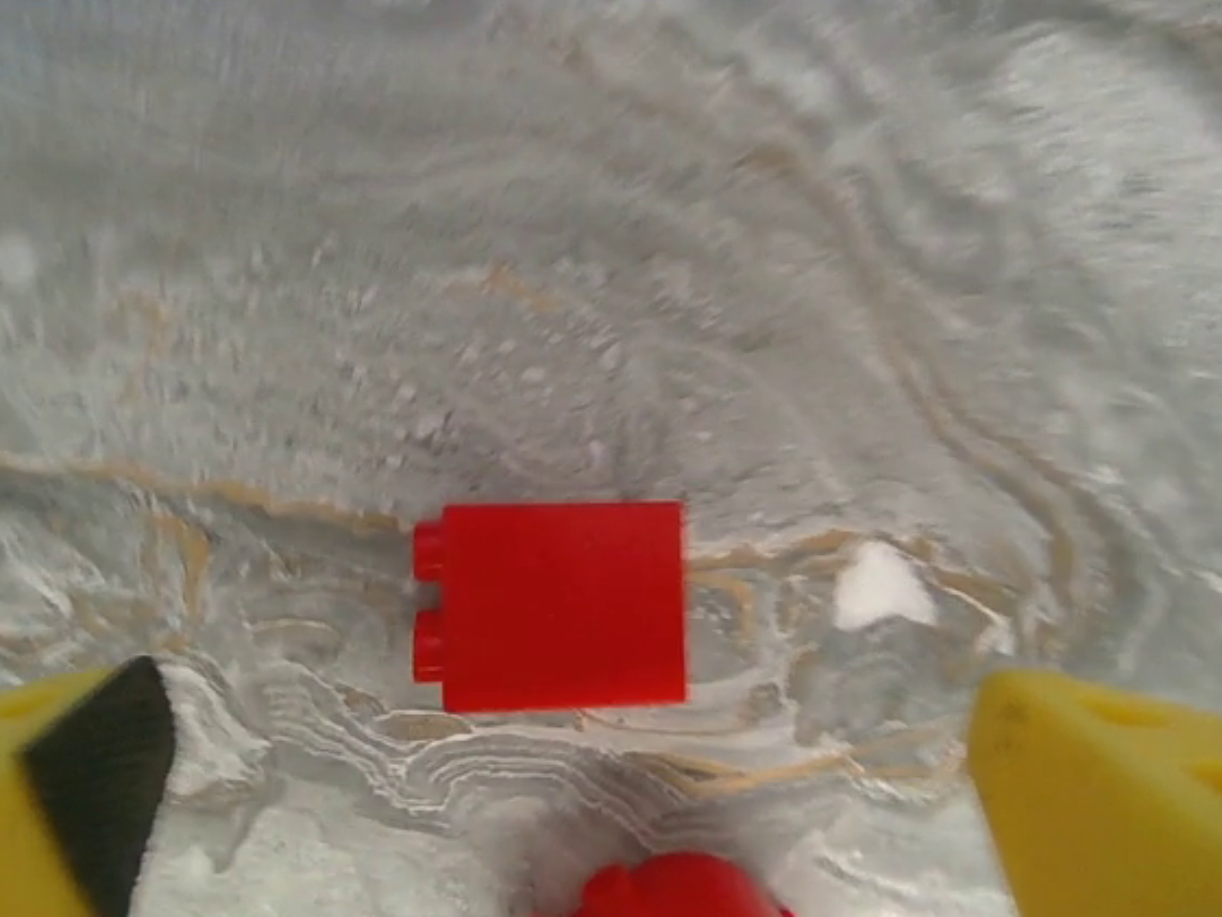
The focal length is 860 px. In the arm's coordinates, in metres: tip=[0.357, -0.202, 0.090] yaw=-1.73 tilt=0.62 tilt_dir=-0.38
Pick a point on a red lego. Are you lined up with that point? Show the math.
Red lego: at (560, 617)
Spot straight below the gripper: (522, 663)
Offset right in the picture ≈ 0.006 m
Offset up in the picture ≈ 0.007 m
Picture right, in the arm's axes = (cos(yaw), sin(yaw)) = (cos(-1.73), sin(-1.73)) = (-0.159, -0.987)
Picture up, in the arm's axes = (-sin(yaw), cos(yaw)) = (0.987, -0.159)
Move = offset right × picture right + offset up × picture up = 0.006 × (-0.159, -0.987) + 0.007 × (0.987, -0.159) = (0.006, -0.007) m
Target = tip + move = (0.357, -0.202) + (0.006, -0.007) = (0.363, -0.209) m
Distance to move = √(0.006² + (-0.007)²) = 0.009 m
Lined up (within 0.02 m)? 0.009 < 0.02, so yes
